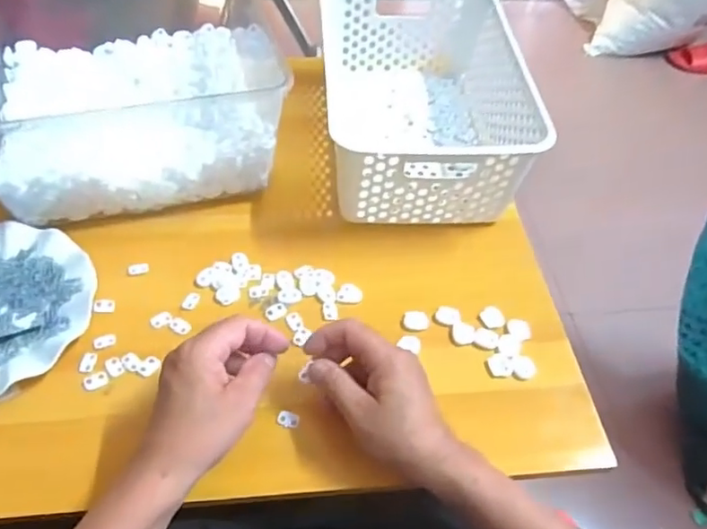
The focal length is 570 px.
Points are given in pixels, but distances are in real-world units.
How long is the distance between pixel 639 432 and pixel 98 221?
0.909 metres

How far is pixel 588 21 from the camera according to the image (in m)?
1.890

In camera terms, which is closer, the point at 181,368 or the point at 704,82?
the point at 181,368

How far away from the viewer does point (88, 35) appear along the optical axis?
114.8 centimetres

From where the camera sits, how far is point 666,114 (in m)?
1.792

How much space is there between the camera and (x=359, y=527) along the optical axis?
455mm

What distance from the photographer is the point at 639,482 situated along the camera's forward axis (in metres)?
0.956

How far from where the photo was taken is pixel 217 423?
0.360 metres

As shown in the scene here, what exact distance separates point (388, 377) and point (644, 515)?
0.780 m

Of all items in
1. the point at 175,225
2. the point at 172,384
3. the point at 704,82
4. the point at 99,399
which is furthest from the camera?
the point at 704,82

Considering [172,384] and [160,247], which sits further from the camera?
[160,247]

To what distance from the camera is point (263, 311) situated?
52.6 centimetres

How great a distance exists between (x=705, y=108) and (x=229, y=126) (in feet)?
5.403

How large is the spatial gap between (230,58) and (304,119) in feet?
0.378

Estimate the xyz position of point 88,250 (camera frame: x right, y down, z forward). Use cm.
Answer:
(-25.9, -1.2, 54.4)

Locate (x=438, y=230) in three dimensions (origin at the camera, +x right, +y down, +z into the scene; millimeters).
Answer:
(87, -33, 609)

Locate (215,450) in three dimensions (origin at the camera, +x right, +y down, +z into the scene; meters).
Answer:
(-0.091, 0.123, 0.359)

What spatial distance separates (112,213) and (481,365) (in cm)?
39.3

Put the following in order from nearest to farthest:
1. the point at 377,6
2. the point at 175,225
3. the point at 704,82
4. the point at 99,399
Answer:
the point at 99,399 → the point at 175,225 → the point at 377,6 → the point at 704,82

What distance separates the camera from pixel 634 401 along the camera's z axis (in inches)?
38.27

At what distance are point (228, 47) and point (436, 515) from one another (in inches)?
22.81

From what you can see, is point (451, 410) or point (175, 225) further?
point (175, 225)

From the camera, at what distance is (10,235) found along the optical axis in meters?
0.536
